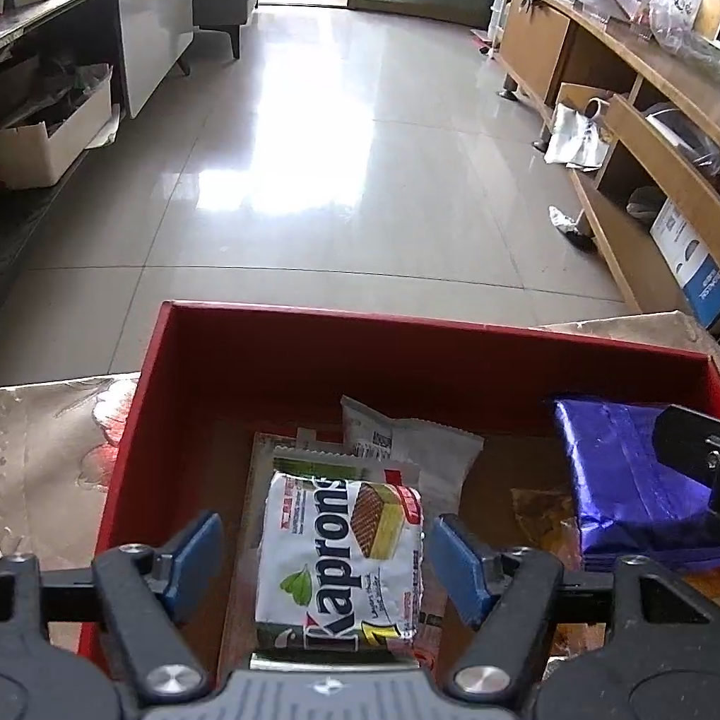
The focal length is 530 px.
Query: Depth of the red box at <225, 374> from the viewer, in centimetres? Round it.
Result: About 24 centimetres.
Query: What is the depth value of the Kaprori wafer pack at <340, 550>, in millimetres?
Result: About 182 millimetres.
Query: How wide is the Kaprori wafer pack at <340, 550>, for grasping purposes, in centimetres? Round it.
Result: About 6 centimetres.
